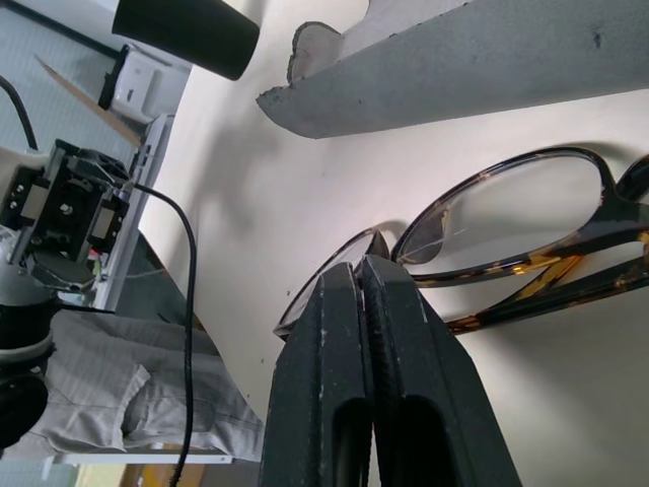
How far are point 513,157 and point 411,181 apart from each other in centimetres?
3.9

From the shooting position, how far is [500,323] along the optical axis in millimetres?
95

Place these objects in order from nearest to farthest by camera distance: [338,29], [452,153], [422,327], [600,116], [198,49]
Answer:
[422,327] → [600,116] → [452,153] → [338,29] → [198,49]

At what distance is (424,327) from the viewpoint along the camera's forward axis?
6.9 cm

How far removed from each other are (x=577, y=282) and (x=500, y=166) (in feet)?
0.146

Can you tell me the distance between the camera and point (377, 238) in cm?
14.2

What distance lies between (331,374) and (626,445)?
0.062m

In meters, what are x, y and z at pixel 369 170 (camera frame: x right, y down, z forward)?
(0.019, -0.030, 0.165)

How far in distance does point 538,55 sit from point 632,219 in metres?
0.044

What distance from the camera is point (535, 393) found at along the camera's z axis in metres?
0.091

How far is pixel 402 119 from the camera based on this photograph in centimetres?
15.0

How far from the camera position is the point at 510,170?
0.362 ft

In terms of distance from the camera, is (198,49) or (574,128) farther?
(198,49)

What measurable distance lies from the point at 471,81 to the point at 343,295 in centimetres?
7.7

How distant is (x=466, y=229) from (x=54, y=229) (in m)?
0.226

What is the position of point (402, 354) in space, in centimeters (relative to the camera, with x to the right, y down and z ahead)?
(1.3, 1.8, 6.4)

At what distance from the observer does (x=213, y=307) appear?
277mm

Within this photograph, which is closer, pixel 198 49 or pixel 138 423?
pixel 198 49

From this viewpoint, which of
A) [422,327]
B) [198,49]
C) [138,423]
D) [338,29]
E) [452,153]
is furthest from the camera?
[138,423]

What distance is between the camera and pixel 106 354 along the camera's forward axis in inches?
31.76

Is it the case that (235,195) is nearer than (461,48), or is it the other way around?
(461,48)

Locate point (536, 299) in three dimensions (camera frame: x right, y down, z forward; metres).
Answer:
(0.046, 0.012, 0.086)

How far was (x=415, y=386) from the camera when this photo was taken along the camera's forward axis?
6.0cm
